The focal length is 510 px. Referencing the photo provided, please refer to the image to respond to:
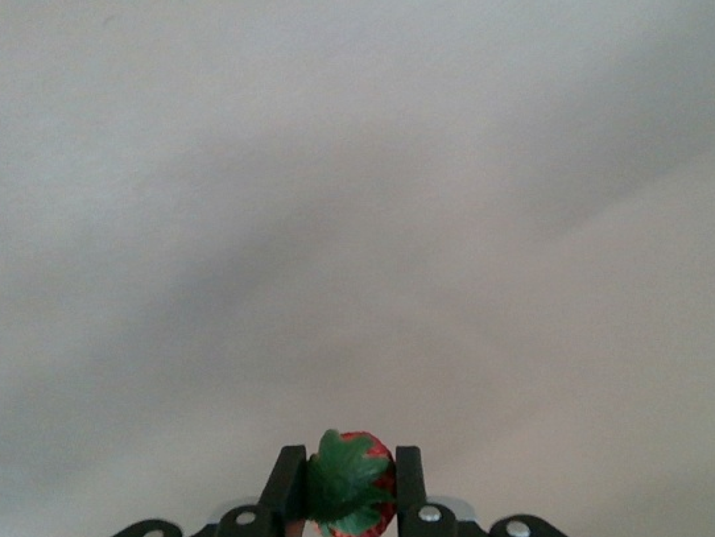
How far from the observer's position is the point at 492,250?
0.302 metres

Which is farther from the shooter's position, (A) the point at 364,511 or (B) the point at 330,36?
(B) the point at 330,36

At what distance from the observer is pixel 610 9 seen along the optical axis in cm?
25.3

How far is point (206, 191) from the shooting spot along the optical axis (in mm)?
291

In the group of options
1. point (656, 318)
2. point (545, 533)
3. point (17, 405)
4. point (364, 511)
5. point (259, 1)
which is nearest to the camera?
point (545, 533)

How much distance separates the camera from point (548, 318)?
319mm

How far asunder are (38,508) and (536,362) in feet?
1.239

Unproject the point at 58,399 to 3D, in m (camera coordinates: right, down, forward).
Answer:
(-0.199, 0.087, 0.347)

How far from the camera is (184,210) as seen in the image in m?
0.295

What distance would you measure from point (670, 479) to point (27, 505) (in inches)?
19.07

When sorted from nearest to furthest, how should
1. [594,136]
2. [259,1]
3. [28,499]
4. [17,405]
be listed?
[259,1]
[594,136]
[17,405]
[28,499]

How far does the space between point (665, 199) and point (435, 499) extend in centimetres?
25.9

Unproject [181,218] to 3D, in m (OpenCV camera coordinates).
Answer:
(-0.100, -0.028, 0.297)

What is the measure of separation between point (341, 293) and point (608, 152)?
0.174 m

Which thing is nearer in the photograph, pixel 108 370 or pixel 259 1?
pixel 259 1

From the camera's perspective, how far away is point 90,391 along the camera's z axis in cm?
34.4

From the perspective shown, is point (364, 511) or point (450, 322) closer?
point (364, 511)

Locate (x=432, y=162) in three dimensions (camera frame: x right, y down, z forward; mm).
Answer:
(41, -58, 283)

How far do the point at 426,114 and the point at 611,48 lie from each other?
10.1 cm

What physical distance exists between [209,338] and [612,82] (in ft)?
0.910

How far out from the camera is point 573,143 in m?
0.278

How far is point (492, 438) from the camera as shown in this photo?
0.355 meters

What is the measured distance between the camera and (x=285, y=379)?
0.337m
